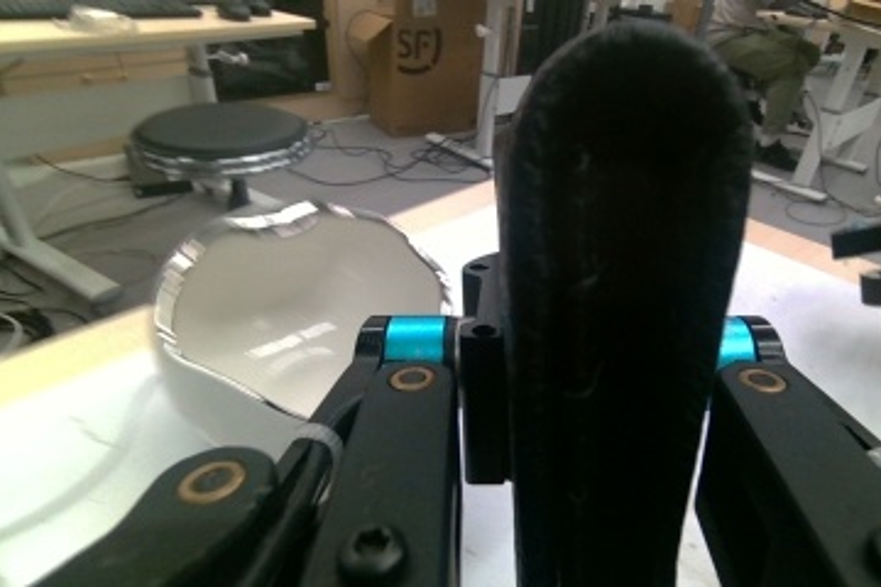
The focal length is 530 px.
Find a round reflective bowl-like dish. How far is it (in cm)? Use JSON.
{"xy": [289, 304], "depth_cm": 30.1}
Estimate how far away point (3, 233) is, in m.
1.44
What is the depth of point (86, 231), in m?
1.61
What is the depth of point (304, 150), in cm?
105.2
